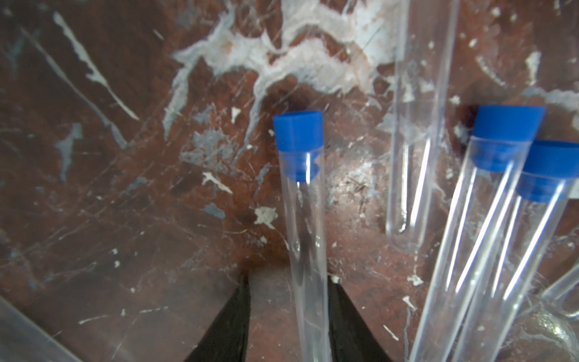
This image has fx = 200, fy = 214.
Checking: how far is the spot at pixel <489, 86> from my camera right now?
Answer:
7.2 cm
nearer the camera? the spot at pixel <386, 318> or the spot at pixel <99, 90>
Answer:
the spot at pixel <99, 90>
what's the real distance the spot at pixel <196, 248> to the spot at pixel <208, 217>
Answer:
1.6 cm
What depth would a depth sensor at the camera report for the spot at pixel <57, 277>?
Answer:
8.8 cm
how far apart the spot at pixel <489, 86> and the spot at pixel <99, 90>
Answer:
13.2 cm
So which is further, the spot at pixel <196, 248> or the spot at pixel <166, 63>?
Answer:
the spot at pixel <196, 248>
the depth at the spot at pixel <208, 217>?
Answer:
8.2 cm
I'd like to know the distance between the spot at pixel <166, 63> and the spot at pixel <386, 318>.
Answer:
14.4 cm
